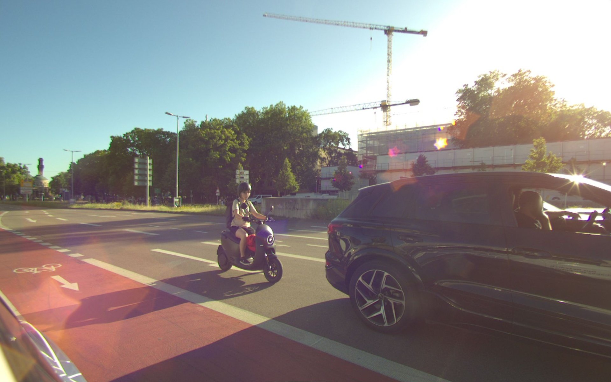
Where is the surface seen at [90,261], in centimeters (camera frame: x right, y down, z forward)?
(-478, 158, 723)

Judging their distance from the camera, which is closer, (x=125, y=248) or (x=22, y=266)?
(x=22, y=266)

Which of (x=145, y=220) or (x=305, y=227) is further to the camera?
(x=145, y=220)

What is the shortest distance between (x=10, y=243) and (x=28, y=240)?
2.72ft

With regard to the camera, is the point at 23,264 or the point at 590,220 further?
the point at 23,264

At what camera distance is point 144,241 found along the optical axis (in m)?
10.5

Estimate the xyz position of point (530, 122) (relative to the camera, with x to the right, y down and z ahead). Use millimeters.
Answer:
(35117, -9978, 48491)

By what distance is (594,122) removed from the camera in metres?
52.4

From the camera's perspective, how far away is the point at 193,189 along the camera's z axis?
2714 inches

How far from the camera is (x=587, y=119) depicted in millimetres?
61017

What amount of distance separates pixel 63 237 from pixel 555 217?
560 inches

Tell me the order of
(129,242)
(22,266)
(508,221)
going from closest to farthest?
(508,221), (22,266), (129,242)

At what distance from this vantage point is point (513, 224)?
2.72 meters

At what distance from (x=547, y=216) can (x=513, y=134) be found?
59.1 meters

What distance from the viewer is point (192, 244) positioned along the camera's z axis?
9.64 m

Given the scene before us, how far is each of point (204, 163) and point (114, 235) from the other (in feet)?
178

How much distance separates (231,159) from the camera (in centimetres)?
6880

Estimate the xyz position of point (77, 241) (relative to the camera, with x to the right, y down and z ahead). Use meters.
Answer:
(-7.37, 1.67, 10.50)

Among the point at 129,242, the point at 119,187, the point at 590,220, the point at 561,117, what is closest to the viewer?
the point at 590,220

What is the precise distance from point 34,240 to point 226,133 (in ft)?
184

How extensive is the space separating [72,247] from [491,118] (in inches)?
2278

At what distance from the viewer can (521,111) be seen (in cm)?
4710

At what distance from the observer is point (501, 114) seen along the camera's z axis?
50.7m
